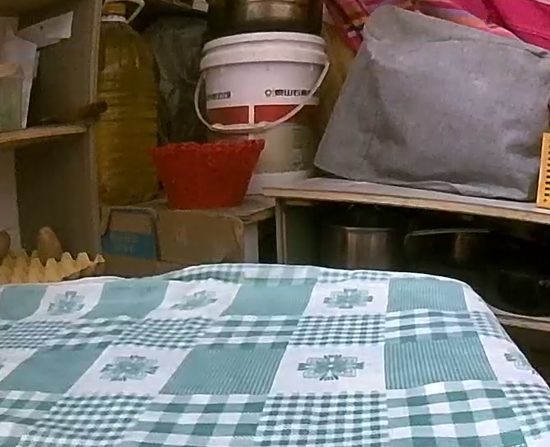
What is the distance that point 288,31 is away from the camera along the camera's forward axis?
3.595 ft

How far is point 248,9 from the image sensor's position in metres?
1.08

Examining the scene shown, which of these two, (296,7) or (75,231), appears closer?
(75,231)

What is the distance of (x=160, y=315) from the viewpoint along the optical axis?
19.76 inches

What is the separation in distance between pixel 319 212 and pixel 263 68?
1.158 ft

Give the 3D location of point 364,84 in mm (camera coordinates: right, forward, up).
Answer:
(172, 1025, 296)

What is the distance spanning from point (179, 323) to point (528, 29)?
1.02 meters

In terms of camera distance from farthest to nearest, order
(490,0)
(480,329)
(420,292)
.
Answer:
(490,0) > (420,292) > (480,329)

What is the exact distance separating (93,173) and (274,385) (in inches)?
29.58

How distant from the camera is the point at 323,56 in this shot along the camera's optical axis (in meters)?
1.17

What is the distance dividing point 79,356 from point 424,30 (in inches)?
33.00

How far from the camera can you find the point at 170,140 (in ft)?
4.17

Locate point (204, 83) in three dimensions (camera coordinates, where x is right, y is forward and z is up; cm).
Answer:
(-18.2, 120.7, 34.7)

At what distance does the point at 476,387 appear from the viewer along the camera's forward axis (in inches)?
12.22

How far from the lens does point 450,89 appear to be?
868mm

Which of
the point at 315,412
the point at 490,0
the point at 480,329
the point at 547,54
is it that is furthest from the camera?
the point at 490,0

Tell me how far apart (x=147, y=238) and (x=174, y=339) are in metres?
0.54

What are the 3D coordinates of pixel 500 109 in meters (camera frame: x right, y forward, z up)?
(0.382, 0.823, 0.219)

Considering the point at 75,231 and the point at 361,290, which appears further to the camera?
the point at 75,231

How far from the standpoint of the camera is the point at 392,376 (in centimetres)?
34.2

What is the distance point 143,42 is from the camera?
114.1cm

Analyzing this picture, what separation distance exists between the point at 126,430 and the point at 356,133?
0.88 meters

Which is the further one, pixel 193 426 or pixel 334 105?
pixel 334 105
